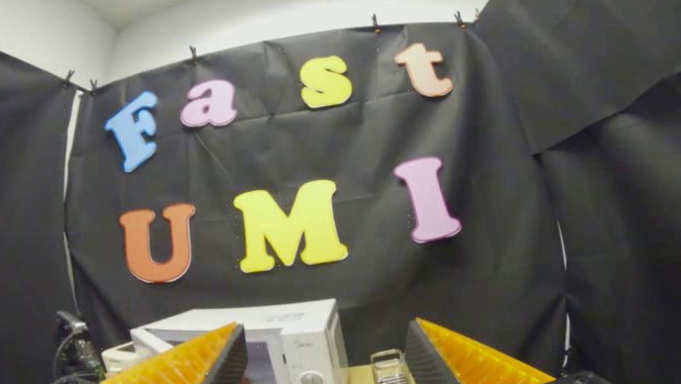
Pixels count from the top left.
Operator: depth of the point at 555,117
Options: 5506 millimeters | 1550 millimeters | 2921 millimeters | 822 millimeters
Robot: 822 millimeters
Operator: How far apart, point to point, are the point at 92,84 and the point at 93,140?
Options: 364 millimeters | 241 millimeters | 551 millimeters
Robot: 364 millimeters
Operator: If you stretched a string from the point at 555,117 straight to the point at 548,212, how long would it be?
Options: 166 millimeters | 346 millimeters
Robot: 346 millimeters
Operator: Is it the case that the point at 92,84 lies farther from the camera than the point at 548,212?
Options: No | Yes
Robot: Yes
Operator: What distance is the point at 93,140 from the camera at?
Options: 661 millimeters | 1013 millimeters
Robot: 1013 millimeters
